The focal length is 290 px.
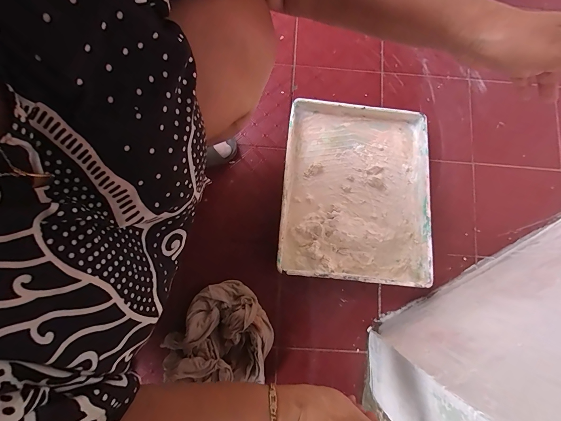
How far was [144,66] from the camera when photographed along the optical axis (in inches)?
7.90

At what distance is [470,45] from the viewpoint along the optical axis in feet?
0.84

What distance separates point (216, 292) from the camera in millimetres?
550

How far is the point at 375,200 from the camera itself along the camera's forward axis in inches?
23.68

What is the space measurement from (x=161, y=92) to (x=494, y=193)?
699mm

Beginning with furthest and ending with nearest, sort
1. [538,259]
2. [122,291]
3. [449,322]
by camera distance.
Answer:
[538,259] > [449,322] > [122,291]

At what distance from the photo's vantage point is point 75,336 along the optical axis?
184 millimetres

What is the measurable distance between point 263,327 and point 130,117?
44.0 centimetres

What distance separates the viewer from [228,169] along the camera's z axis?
2.037ft

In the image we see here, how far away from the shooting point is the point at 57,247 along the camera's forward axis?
0.603ft

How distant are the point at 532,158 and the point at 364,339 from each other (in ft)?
1.77

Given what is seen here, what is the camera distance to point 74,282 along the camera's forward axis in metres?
0.19

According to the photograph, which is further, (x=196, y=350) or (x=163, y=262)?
(x=196, y=350)

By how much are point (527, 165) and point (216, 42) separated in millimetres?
716

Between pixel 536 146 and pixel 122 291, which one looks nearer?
pixel 122 291

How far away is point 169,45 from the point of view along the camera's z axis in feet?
0.68

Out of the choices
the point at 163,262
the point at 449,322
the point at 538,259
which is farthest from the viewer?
the point at 538,259

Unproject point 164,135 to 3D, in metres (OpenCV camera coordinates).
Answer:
(-0.086, -0.056, 0.217)

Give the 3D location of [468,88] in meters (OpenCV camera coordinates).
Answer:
(0.428, -0.277, 0.666)

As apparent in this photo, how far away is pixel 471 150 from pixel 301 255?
0.45m

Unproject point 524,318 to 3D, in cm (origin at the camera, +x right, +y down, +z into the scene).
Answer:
(32.2, 14.3, 38.7)

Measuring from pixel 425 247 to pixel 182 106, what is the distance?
49.3cm

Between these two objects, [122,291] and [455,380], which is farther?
[455,380]
